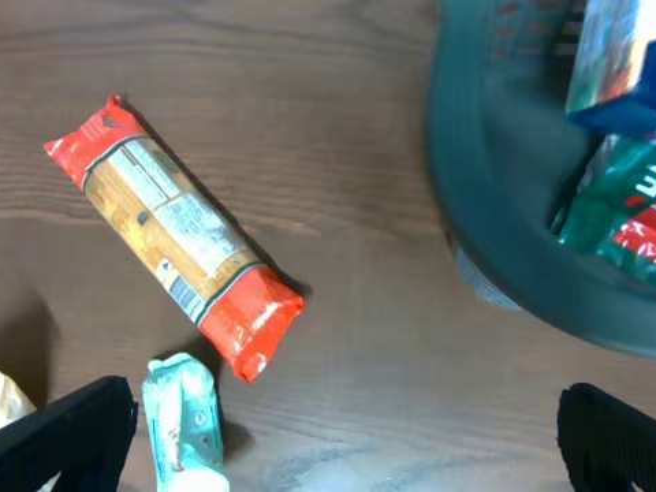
How far forward is the red-ended packet at (231, 295), measured from the fingertips along where the gripper points? I need it in inches. A rough figure will do. Write numbers in words. ten inches
Right or left: which way to slide the gripper toward the red-ended packet at (231, 295)? left
